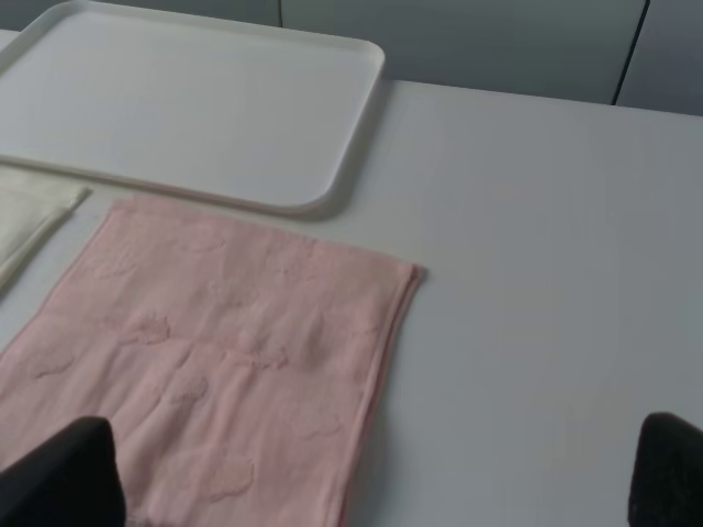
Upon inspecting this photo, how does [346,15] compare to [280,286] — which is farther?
[346,15]

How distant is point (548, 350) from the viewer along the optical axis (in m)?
0.442

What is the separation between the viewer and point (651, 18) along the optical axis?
2.297 ft

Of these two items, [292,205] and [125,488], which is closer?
[125,488]

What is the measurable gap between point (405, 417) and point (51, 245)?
29.9cm

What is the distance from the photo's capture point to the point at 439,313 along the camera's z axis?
1.516ft

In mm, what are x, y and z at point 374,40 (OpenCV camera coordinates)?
(30, -274, 799)

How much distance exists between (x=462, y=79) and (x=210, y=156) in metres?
0.370

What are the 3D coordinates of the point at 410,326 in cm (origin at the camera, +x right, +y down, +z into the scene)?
(4.2, 4.0, 45.5)

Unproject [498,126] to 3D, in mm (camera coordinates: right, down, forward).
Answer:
(136, -129, 607)

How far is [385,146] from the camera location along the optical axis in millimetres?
588

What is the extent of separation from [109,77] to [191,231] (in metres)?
0.242

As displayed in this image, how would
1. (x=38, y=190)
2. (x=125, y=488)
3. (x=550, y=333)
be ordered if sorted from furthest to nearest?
(x=38, y=190)
(x=550, y=333)
(x=125, y=488)

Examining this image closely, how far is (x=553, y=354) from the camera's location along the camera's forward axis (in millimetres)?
440

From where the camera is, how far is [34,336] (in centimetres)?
44.6

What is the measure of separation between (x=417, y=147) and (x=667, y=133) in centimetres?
22.6

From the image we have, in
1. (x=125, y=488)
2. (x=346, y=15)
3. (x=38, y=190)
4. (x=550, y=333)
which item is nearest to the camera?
(x=125, y=488)

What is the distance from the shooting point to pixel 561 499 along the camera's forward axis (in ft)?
1.228

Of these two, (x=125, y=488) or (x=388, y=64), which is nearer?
(x=125, y=488)

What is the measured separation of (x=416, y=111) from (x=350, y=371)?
0.975ft

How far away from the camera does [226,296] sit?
469 mm

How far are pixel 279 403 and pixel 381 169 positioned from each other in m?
0.241

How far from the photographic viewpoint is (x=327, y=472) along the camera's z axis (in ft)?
1.249
